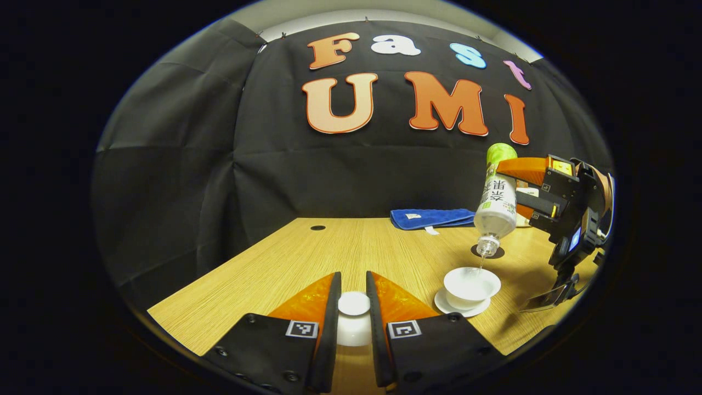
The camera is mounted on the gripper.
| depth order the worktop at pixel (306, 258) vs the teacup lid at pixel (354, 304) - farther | worktop |
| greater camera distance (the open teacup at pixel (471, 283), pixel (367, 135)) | pixel (367, 135) |
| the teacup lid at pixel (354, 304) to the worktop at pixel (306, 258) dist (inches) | 12.5 |
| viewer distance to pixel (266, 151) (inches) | 25.2 |
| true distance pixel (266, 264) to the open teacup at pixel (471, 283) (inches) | 15.1 |
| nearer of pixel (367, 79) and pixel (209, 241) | pixel (209, 241) |
